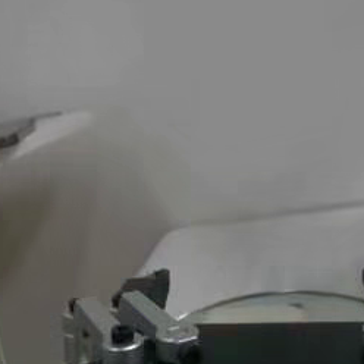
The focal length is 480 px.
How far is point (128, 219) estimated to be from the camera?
805 millimetres

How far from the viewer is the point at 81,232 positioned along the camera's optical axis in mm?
834

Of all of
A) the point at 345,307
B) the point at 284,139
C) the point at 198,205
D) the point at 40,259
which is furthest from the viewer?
the point at 40,259

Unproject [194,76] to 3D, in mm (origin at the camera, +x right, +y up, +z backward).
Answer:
(20, 155, -711)

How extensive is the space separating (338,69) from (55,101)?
437mm

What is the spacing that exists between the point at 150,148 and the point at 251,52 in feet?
0.707

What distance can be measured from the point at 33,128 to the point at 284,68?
1.141ft

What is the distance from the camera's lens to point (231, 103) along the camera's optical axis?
2.323 feet

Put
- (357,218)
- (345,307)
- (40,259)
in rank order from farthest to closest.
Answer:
(40,259)
(357,218)
(345,307)

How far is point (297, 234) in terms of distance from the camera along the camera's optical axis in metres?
0.646

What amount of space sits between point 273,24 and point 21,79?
0.404 metres

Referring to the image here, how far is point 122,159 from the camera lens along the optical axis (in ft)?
2.552

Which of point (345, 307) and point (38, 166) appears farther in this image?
point (38, 166)

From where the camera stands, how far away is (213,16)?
67.9cm

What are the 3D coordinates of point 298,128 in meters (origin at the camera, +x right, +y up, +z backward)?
(0.172, 0.079, -0.691)

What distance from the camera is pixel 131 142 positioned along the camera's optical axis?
0.767 meters

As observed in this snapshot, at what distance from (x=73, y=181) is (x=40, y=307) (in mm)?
253

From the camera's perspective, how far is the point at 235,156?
0.729m

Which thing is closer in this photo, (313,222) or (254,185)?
(313,222)

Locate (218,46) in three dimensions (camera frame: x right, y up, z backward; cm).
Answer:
(5.3, 19.6, -68.9)

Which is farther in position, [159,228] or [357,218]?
[159,228]

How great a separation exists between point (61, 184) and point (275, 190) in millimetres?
351

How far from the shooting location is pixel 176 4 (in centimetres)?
68.9
